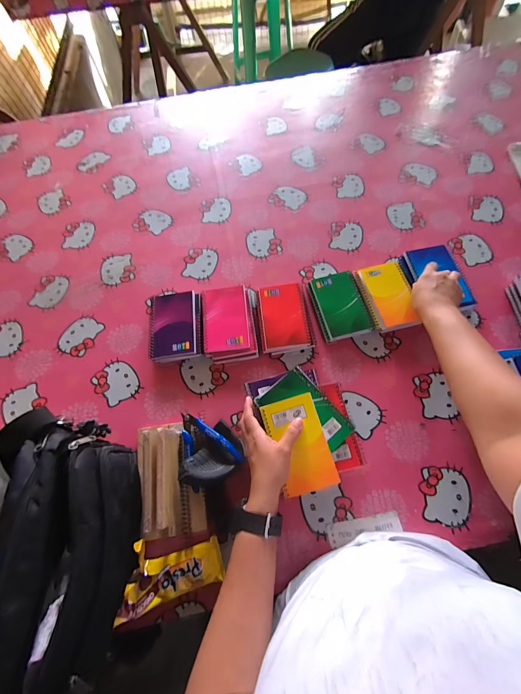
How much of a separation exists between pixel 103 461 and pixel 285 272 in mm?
453

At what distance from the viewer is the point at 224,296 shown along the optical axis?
55.8 cm

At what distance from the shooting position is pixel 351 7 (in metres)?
1.349

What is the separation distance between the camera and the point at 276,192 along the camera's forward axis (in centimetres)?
68.9

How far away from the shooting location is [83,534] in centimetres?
31.8

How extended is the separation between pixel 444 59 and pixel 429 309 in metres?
1.007

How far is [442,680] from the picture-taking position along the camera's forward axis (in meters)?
0.152

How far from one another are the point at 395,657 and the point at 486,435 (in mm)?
219

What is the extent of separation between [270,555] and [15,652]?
25.2cm

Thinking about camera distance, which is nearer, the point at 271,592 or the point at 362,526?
the point at 271,592

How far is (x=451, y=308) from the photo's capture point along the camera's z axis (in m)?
0.410

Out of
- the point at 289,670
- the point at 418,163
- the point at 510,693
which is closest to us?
the point at 510,693

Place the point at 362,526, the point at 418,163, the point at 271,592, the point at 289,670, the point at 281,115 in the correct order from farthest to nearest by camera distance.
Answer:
the point at 281,115, the point at 418,163, the point at 362,526, the point at 271,592, the point at 289,670

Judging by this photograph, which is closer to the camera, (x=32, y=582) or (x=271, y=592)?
(x=32, y=582)

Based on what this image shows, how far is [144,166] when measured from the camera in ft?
2.502

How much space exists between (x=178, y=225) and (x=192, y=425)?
462 millimetres

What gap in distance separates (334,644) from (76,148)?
112.6 cm

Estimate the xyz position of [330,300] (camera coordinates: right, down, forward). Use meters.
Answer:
(0.135, -0.087, 0.541)

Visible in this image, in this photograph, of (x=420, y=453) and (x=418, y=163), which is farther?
(x=418, y=163)

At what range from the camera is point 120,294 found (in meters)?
0.601

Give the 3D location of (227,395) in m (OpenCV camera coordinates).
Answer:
(-0.056, 0.085, 0.501)

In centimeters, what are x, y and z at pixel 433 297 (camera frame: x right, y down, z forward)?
(27.1, -7.7, 43.3)

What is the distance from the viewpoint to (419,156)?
0.706 m
